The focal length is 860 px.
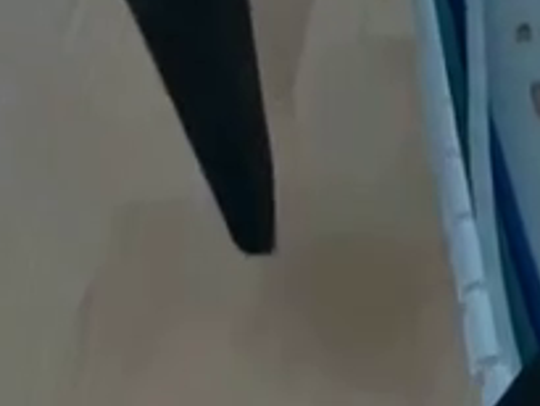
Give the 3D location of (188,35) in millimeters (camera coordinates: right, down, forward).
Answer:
(-12, -26, 141)

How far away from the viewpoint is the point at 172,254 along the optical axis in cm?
23.2

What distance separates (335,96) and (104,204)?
0.07 metres

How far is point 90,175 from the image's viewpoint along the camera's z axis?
25.6cm

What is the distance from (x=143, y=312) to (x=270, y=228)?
9.1 cm

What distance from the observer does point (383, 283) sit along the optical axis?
0.674 feet

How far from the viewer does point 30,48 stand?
0.967 feet

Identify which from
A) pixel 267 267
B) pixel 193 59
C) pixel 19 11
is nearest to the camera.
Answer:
pixel 193 59

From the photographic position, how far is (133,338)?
0.727 feet

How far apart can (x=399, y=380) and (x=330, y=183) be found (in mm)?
59

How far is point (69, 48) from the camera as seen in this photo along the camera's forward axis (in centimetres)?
28.9

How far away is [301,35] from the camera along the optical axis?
0.855ft

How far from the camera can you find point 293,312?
210 millimetres

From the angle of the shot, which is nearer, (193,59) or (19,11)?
(193,59)

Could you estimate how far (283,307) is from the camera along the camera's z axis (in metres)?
0.21

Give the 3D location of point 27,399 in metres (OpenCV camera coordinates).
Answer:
(-0.055, 0.047, 0.222)

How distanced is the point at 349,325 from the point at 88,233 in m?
0.08

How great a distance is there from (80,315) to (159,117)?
6.2cm

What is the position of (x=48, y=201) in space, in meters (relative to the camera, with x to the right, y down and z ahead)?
(-0.058, 0.000, 0.256)

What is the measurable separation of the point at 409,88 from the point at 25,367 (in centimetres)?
12.0

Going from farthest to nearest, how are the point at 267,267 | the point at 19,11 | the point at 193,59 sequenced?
1. the point at 19,11
2. the point at 267,267
3. the point at 193,59

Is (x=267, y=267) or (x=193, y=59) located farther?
(x=267, y=267)
